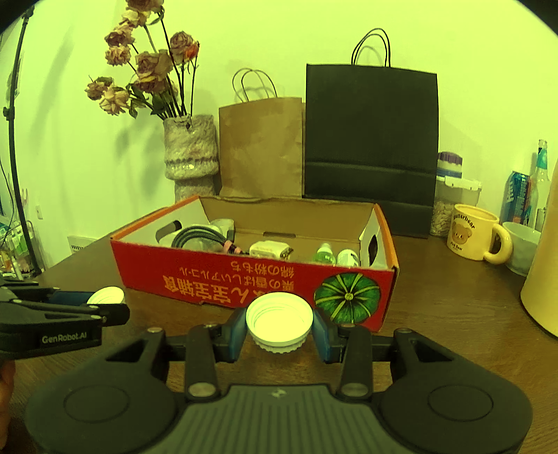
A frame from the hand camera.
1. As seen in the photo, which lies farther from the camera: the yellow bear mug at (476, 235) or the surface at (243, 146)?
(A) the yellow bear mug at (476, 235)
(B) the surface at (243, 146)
(B) the surface at (243, 146)
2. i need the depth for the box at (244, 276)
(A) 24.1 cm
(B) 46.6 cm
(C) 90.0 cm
(A) 24.1 cm
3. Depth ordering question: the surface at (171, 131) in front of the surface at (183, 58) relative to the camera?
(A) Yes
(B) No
(B) No
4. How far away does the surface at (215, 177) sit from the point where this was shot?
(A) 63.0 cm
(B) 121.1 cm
(A) 63.0 cm
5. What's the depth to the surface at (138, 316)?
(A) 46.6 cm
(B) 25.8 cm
(B) 25.8 cm
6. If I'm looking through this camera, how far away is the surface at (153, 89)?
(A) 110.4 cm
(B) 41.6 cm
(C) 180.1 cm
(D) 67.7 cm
(B) 41.6 cm
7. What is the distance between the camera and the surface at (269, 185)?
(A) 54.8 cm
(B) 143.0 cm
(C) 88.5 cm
(A) 54.8 cm
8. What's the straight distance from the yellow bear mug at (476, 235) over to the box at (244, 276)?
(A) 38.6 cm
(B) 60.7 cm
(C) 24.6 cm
(A) 38.6 cm
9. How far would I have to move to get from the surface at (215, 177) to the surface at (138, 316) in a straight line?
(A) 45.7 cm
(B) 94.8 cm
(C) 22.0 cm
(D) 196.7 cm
(A) 45.7 cm
